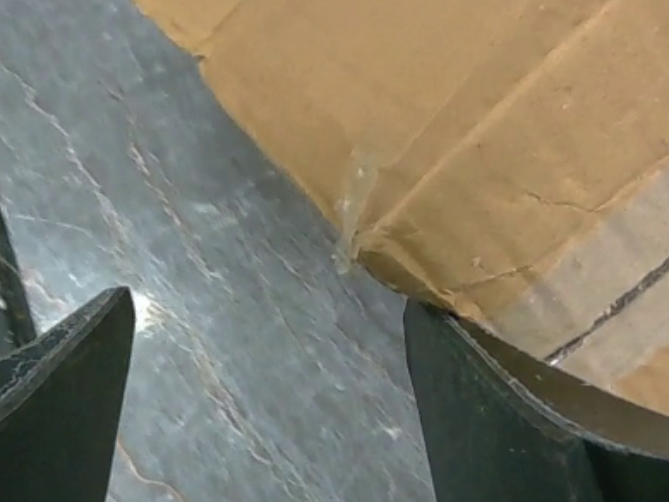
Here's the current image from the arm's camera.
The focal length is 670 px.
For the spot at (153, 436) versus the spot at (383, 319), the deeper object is the spot at (383, 319).
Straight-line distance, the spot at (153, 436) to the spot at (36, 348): 17.2 cm.
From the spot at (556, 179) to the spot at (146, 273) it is 20.9 cm.
